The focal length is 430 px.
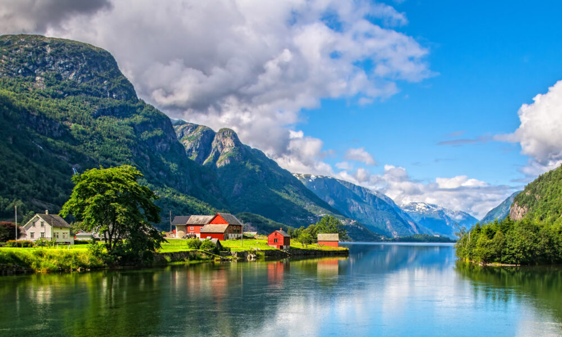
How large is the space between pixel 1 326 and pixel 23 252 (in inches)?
1448

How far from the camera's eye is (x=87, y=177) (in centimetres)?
7025

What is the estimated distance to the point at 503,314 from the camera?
36.5m

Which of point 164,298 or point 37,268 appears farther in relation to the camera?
point 37,268

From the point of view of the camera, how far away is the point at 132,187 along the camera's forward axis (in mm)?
72750

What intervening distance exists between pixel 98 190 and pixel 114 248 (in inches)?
393

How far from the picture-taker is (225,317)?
3291 cm

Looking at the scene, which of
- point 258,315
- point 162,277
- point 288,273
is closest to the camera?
point 258,315

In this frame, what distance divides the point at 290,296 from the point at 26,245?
5686 centimetres

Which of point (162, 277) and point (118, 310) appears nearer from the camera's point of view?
point (118, 310)

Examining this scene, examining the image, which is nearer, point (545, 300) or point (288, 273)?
point (545, 300)

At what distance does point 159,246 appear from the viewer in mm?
75688

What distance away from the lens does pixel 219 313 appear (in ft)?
113

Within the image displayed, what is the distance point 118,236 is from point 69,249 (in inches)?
299

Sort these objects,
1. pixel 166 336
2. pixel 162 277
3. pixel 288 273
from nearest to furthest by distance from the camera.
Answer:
pixel 166 336 < pixel 162 277 < pixel 288 273

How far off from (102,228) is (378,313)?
50960 millimetres

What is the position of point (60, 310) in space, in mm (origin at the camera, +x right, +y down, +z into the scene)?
(-17572, 11305, 34219)

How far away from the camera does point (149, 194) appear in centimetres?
7788

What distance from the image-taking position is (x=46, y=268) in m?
60.8

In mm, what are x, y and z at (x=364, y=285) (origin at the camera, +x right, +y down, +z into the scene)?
(10886, 15212, 56031)

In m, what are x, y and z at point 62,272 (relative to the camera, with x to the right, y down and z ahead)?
(-31.52, 14.93, 61.84)

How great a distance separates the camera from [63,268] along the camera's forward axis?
2472 inches

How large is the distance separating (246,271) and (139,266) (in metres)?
18.4
